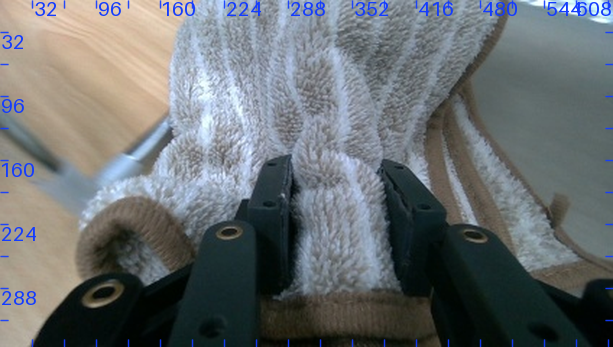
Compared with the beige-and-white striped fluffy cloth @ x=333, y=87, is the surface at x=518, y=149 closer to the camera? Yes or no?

No

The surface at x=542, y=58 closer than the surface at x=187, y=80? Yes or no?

No

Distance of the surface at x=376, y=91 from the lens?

10.5 cm

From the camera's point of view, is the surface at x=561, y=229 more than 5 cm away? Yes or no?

Yes

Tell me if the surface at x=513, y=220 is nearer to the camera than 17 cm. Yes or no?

Yes

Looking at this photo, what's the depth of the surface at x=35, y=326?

9.6 cm

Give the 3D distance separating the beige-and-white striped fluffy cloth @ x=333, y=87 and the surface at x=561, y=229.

9.2 cm

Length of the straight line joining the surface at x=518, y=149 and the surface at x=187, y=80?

14.5 cm

